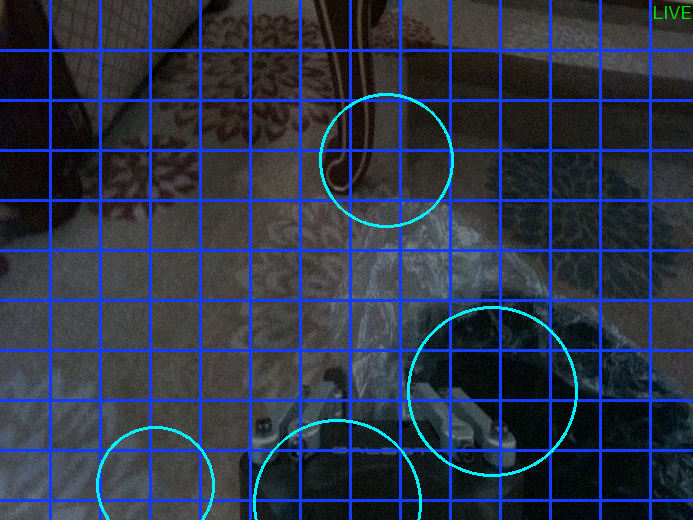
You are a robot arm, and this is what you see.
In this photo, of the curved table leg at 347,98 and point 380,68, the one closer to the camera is the curved table leg at 347,98.
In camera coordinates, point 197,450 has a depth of 434 mm.
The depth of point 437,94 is 971 mm.
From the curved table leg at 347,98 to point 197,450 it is 461 mm.
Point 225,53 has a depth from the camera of 1010 mm.
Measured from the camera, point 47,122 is 556 mm away.
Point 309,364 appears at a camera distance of 505 mm.
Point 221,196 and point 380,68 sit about 586 mm from each other.
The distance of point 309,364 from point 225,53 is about 812 mm.
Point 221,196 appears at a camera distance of 686 mm.
